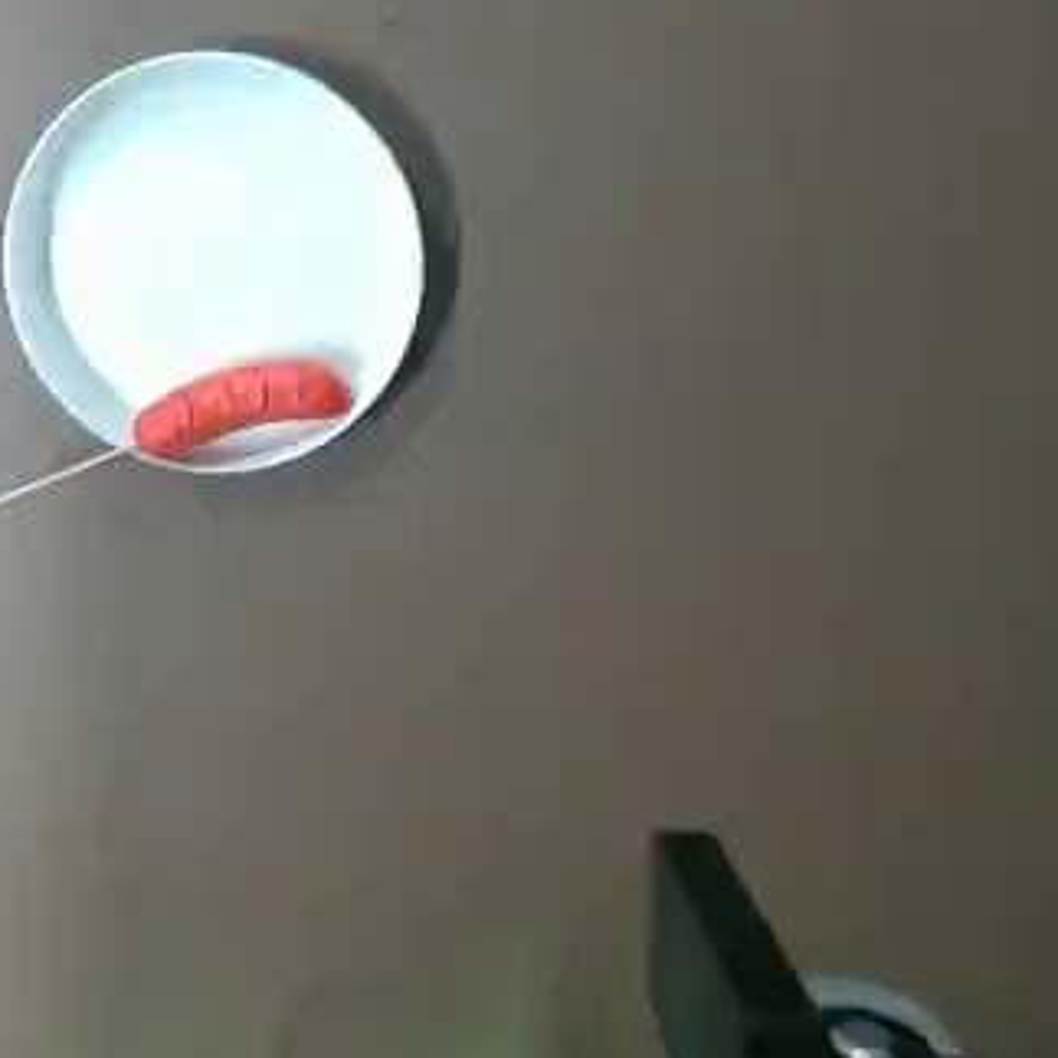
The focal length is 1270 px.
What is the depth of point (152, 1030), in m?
0.657
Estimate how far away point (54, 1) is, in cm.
55.5
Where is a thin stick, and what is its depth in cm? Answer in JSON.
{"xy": [93, 460], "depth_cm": 59.6}
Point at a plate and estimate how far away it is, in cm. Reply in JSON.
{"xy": [207, 211], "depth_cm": 56.7}
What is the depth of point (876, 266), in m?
0.558
